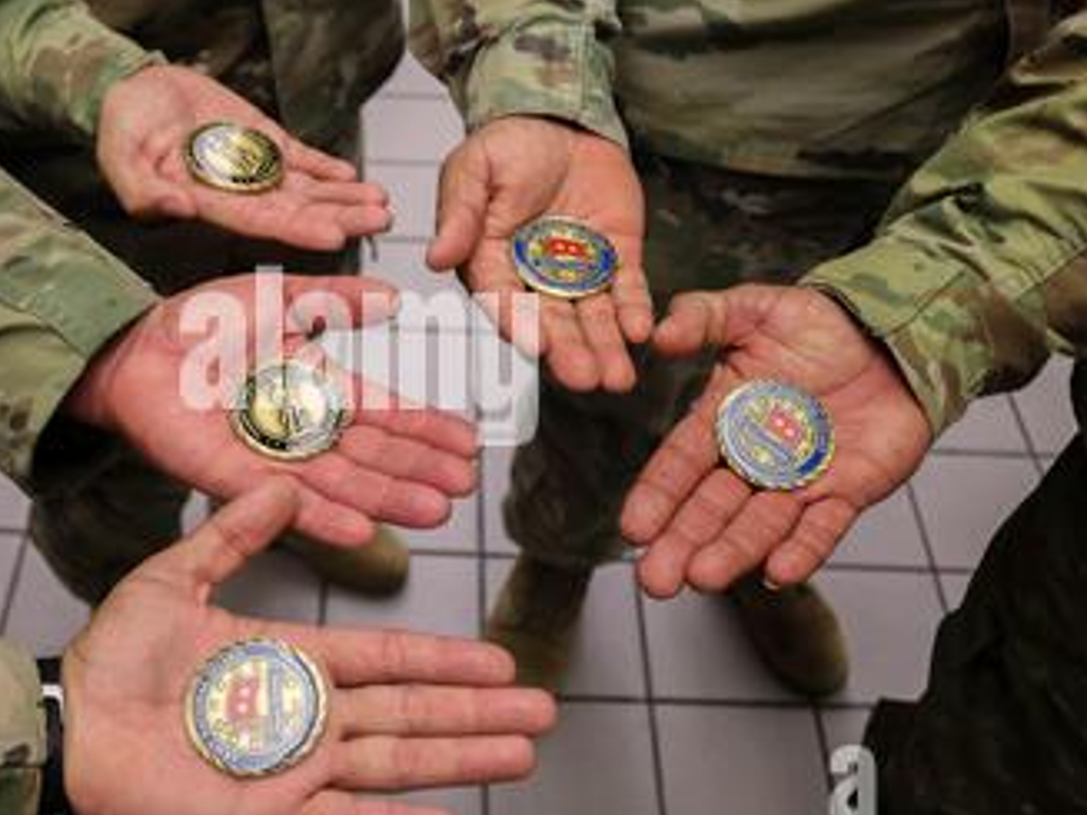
Question: What's the depth to the blue challenge coin at [257, 706]? A rough figure will do.
Answer: 26 in

Question: If I'm looking through this camera, how far away is the black wristwatch? A rough figure will do.
Answer: 25 in

Question: Would you say the blue challenge coin at [257, 706] is wider than 4 in?
Answer: Nope

Question: What is the direct line distance between the black wristwatch at [54, 756] and the blue challenge coin at [257, 706]? A rough figure will do.
Answer: 3 in

